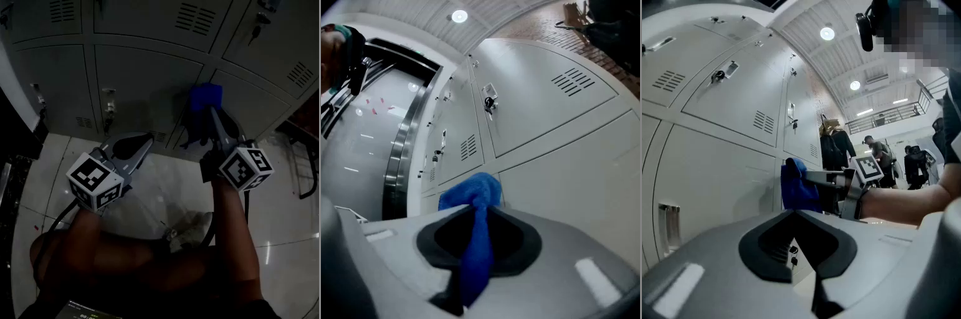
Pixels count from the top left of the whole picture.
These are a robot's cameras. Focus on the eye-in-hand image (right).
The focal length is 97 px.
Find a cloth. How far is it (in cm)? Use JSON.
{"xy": [795, 187], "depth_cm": 21.6}
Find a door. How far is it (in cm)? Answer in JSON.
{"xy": [715, 173], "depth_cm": 16.1}
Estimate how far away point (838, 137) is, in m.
1.39
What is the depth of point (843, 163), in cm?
129.1
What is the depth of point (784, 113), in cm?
36.7
